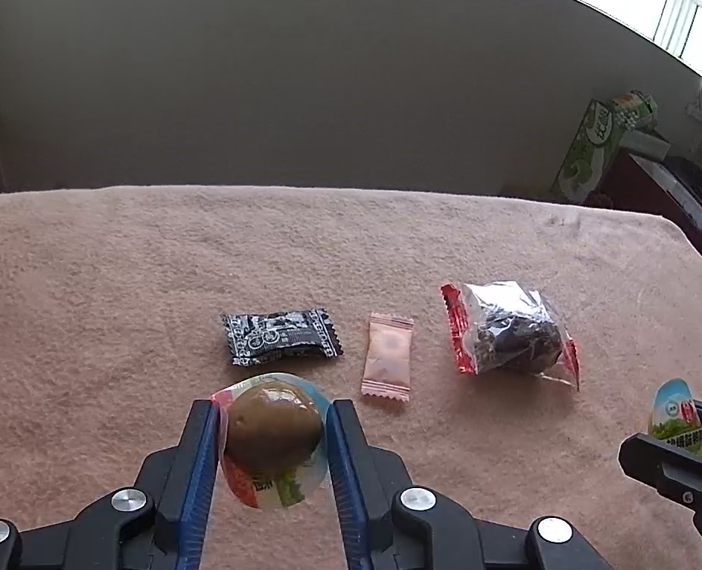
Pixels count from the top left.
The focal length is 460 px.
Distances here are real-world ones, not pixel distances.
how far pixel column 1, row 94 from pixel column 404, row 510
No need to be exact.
78 centimetres.
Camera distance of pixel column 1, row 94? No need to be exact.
51 centimetres.
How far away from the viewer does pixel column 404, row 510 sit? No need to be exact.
7 centimetres.
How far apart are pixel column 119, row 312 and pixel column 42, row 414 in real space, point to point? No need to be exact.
6 centimetres.
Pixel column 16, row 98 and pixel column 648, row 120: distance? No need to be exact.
117 centimetres.
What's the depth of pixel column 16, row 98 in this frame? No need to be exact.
53 centimetres.
